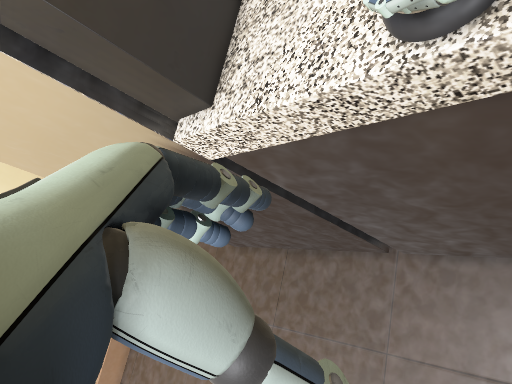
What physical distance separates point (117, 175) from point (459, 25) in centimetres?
37.7

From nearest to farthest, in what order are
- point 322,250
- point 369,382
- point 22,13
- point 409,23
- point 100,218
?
point 100,218 → point 409,23 → point 22,13 → point 369,382 → point 322,250

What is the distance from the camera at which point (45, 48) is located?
1.971 feet

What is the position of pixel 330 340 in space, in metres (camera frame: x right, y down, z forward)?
(0.253, 0.504, 1.330)

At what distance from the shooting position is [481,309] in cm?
104.3

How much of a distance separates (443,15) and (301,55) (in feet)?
0.667

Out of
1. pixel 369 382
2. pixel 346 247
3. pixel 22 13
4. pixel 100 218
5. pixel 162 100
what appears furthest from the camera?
pixel 346 247

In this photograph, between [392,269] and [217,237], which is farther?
[392,269]

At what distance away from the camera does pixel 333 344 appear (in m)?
1.317

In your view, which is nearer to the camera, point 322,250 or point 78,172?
point 78,172

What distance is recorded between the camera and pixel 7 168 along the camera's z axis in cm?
188.8

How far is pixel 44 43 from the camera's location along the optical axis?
1.929 feet

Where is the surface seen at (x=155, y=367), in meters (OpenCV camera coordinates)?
(-0.508, 0.887, 1.981)

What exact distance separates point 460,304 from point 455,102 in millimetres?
840

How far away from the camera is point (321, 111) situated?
515 millimetres

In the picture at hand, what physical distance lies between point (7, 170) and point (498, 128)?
2049 mm

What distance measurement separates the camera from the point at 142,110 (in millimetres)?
728

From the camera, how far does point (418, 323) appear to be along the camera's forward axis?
1.145 meters

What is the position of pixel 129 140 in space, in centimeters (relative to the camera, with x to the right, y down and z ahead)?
(-26.3, -10.7, 81.5)

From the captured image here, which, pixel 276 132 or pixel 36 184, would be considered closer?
pixel 36 184

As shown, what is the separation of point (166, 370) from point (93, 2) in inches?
70.44

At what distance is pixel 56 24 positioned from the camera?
536 mm

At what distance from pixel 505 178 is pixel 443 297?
0.619 m
